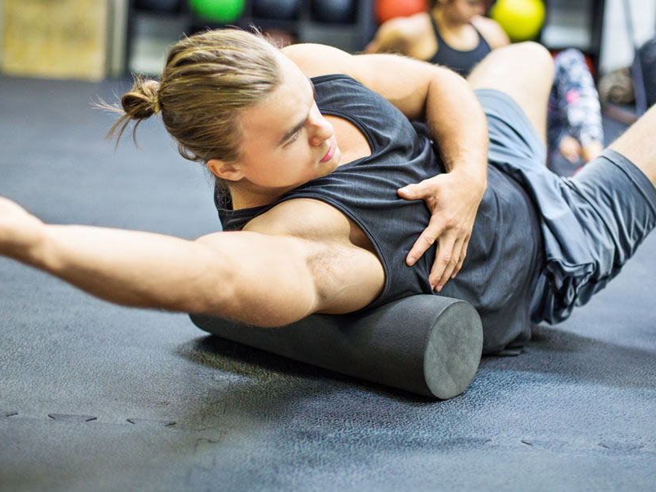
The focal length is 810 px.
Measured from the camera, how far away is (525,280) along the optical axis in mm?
1607

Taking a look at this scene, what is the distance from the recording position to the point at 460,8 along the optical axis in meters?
3.60

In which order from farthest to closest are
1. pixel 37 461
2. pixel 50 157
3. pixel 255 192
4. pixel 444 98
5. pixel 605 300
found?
pixel 50 157 > pixel 605 300 > pixel 444 98 > pixel 255 192 > pixel 37 461

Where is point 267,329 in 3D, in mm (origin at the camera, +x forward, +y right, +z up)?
(1505, -113, -155)

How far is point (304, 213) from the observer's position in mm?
1257

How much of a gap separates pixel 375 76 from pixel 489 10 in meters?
4.95

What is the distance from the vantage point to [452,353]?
4.56ft

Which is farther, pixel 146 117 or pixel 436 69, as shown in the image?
pixel 436 69

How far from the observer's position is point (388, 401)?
140 cm

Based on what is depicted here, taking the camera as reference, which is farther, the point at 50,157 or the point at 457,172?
the point at 50,157

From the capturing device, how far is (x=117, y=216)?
2.68 metres

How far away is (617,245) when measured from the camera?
1654 mm

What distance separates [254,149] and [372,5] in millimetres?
5618

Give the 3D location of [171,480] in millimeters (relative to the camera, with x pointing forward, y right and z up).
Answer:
(1103, -213, -318)

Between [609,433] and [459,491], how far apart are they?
0.33 metres

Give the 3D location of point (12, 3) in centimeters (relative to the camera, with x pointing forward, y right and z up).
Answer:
(680, -264, 202)

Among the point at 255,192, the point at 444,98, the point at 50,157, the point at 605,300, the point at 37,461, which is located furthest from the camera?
the point at 50,157

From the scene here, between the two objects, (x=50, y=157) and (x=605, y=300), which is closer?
(x=605, y=300)

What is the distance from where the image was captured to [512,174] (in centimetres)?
171

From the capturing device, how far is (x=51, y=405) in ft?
4.32

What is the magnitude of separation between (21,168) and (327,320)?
7.58 ft

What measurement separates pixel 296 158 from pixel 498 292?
0.52 meters

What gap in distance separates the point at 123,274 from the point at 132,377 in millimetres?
576
